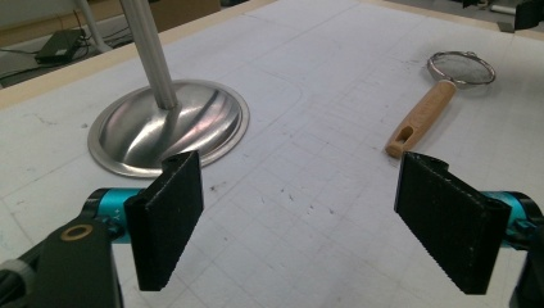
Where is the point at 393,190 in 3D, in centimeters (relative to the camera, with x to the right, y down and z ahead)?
(9.3, 2.8, 21.2)

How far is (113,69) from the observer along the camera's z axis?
34.5cm

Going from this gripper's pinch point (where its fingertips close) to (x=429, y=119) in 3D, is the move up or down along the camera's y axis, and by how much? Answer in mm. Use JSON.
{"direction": "up", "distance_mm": 38}

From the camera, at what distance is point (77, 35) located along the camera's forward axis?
1860mm

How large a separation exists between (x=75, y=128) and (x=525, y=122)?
44.0 centimetres

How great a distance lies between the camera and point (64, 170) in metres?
0.227

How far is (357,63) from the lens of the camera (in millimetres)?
360

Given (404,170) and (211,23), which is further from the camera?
(211,23)

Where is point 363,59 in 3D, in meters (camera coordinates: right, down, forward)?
(0.121, -0.125, 0.368)

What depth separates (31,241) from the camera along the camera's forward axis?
0.596 ft

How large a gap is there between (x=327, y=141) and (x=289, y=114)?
0.052 meters

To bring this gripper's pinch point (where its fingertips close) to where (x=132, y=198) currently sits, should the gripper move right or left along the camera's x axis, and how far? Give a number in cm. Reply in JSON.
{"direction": "left", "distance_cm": 4.5}

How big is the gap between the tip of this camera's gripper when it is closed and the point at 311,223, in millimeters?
90

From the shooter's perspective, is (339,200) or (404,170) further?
(339,200)

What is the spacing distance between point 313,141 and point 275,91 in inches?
3.52

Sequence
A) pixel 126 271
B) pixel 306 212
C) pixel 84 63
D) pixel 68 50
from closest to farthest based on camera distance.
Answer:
pixel 126 271, pixel 306 212, pixel 84 63, pixel 68 50

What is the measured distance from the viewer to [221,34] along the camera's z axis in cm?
42.6

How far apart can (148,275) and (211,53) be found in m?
0.356

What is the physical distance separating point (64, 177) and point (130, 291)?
12.0 cm

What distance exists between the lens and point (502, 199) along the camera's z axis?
0.077 metres

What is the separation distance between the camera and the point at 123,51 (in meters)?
0.386

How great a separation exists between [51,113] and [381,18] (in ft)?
1.623

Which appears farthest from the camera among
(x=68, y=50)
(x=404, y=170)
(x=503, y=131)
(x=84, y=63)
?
(x=68, y=50)

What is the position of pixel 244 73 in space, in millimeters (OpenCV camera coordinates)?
(-34, -98, 340)

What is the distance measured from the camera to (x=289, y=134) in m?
0.259

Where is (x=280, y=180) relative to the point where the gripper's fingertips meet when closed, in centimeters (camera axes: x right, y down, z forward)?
(-0.3, 1.3, 10.6)
